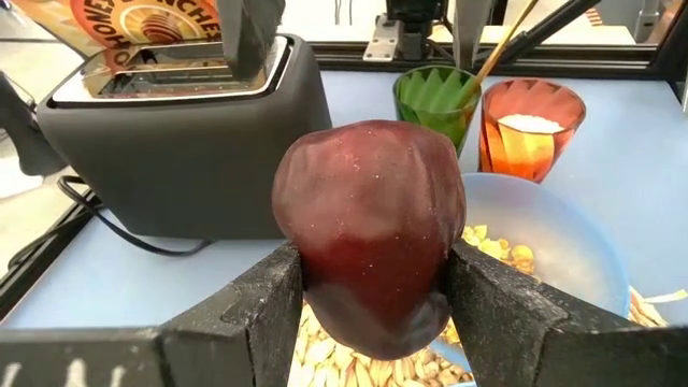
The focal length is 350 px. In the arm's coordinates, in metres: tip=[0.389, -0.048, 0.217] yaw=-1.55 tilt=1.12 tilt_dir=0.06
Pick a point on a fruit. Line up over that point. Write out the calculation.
Fruit: pixel (369, 199)
Going straight down, the gripper lands at: (379, 257)
Gap right in the picture ≈ -0.002 m
Gap up in the picture ≈ -0.006 m (measured in the arm's xy plane; from this camera angle, the point appears above the landing spot)
Picture right, in the arm's axes = (cos(yaw), sin(yaw)) = (cos(-1.55), sin(-1.55)) = (0.021, -1.000)
Picture up, in the arm's axes = (-sin(yaw), cos(yaw)) = (1.000, 0.021)
Move = gap right × picture right + gap up × picture up = -0.002 × (0.021, -1.000) + (-0.006) × (1.000, 0.021) = (-0.006, 0.002) m
New position = tip + move = (0.389, -0.048) + (-0.006, 0.002) = (0.383, -0.046) m
Length of the move = √((-0.006)² + 0.002²) = 0.006 m
Lined up before moving (within 0.02 m)? 0.006 < 0.02, so yes
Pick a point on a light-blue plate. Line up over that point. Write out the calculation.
Light-blue plate: pixel (527, 215)
Going straight down, the gripper lands at: (379, 257)
Gap right in the picture ≈ 0.138 m
Gap up in the picture ≈ 0.140 m
Picture right, in the arm's axes = (cos(yaw), sin(yaw)) = (cos(-1.55), sin(-1.55)) = (0.021, -1.000)
Picture up, in the arm's axes = (-sin(yaw), cos(yaw)) = (1.000, 0.021)
Move = gap right × picture right + gap up × picture up = 0.138 × (0.021, -1.000) + 0.140 × (1.000, 0.021) = (0.143, -0.135) m
New position = tip + move = (0.389, -0.048) + (0.143, -0.135) = (0.532, -0.183) m
Length of the move = √(0.143² + (-0.135)²) = 0.197 m
Lined up before moving (within 0.02 m)? 0.197 ≥ 0.02, so no
